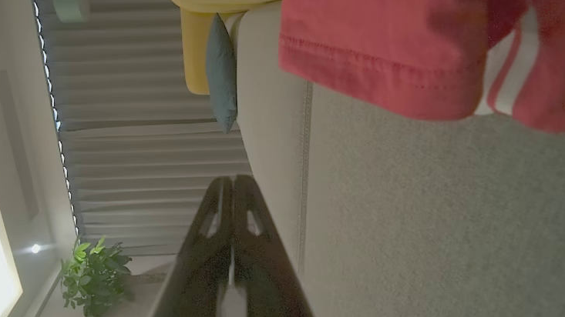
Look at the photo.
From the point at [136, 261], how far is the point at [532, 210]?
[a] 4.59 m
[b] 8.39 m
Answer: [a] 4.59 m
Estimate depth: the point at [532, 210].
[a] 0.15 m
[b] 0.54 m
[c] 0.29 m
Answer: [a] 0.15 m
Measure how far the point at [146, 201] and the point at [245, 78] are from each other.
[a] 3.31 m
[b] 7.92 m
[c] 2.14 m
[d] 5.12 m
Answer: [a] 3.31 m
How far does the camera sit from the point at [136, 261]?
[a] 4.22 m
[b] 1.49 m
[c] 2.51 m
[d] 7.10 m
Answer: [a] 4.22 m
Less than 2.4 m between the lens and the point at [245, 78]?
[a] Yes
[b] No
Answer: [a] Yes
